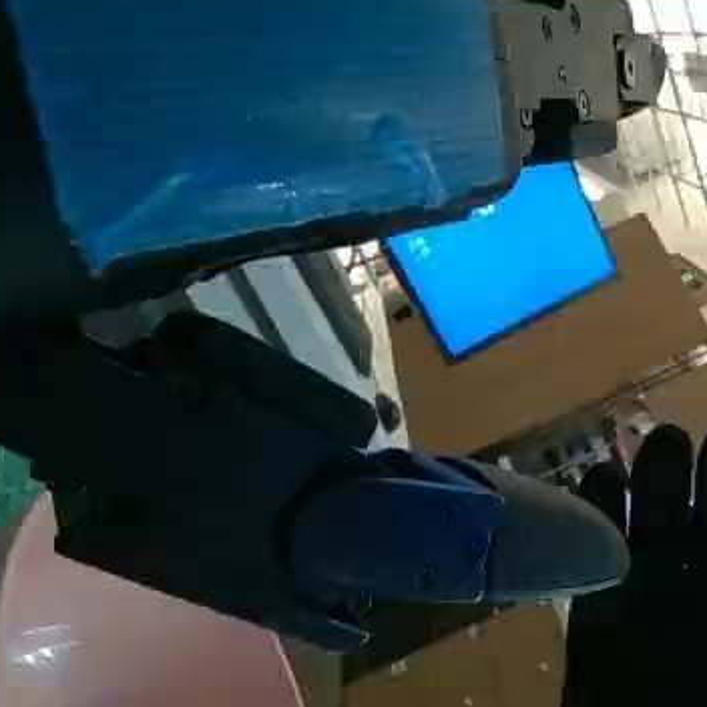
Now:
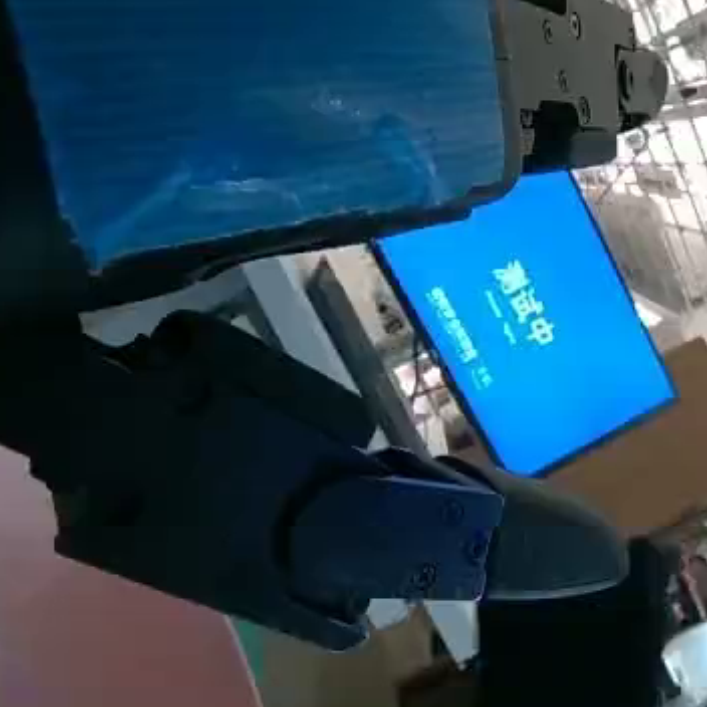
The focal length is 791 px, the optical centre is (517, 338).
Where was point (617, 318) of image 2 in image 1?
[563, 196]
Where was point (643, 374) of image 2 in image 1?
[585, 249]
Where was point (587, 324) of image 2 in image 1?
[530, 196]
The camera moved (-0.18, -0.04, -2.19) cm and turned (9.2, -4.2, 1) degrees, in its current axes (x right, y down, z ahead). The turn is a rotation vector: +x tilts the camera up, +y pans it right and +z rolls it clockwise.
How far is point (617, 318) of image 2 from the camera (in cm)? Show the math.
In image 1: (563, 196)
Lens distortion: small
Without the rotation = (563, 196) rotated by (-9.2, 4.2, -1) degrees = (619, 323)
Parallax in y = 323 - 318 = 5 px, too small to triangulate
Depth ≈ 139.9 cm
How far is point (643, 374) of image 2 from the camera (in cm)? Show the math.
In image 1: (585, 249)
Lens distortion: small
Without the rotation = (585, 249) rotated by (-9.2, 4.2, -1) degrees = (643, 375)
Parallax in y = 375 - 374 = 1 px, too small to triangulate
Depth ≈ 141.0 cm
